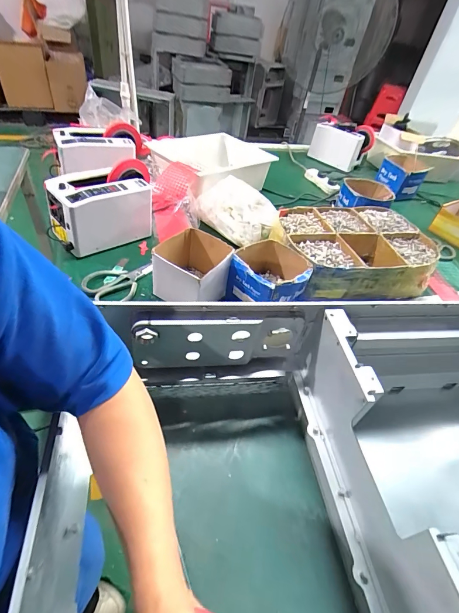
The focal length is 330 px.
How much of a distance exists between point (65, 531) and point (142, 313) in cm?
26.6

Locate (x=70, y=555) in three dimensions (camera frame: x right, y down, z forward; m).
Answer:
(-0.172, 0.269, 0.362)

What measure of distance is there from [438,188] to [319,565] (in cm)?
160.9

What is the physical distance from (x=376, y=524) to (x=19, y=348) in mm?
424

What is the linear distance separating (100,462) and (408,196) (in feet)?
4.734

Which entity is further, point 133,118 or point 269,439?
point 133,118

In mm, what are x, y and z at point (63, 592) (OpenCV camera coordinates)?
(-168, 289, 339)

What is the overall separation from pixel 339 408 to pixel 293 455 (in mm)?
128

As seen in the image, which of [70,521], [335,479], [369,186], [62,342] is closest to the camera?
[62,342]

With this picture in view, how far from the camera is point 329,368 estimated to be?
52.8 centimetres

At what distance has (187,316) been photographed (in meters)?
0.479

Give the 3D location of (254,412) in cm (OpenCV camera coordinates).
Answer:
(4.6, 19.2, 60.4)

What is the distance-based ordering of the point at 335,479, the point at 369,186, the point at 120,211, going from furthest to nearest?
the point at 369,186
the point at 120,211
the point at 335,479

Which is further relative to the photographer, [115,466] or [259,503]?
[259,503]

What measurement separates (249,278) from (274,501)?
0.399 meters

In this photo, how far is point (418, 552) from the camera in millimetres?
328

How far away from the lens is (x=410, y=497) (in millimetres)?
667

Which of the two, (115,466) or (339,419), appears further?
(339,419)

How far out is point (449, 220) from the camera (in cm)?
111.7

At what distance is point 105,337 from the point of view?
29.0 centimetres

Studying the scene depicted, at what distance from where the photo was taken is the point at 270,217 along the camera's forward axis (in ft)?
2.938

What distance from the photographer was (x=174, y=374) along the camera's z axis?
21.37 inches

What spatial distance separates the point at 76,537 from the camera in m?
0.374
